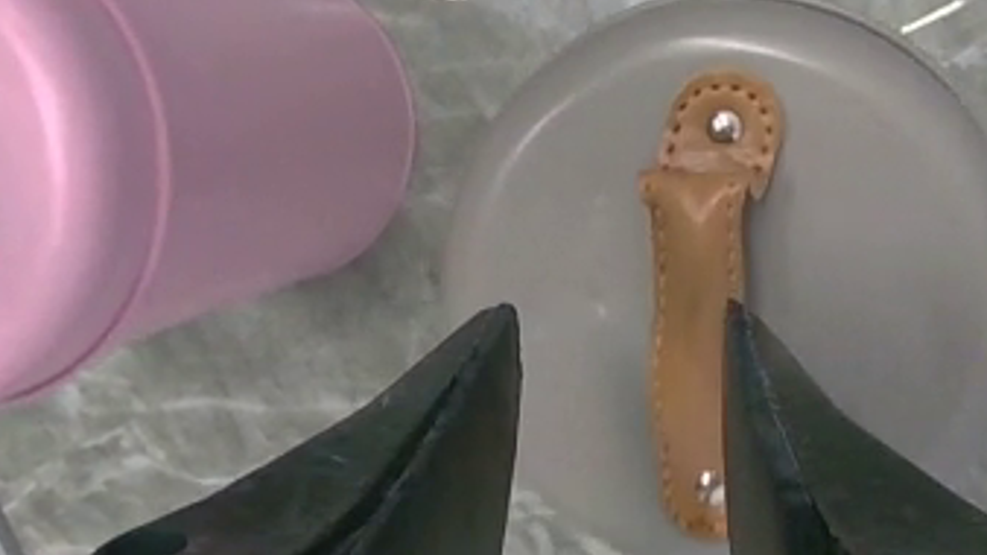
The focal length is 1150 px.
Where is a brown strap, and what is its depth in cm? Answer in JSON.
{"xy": [693, 302], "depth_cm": 19.0}
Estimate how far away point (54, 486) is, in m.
0.420
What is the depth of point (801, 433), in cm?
9.9
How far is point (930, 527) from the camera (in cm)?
7.9
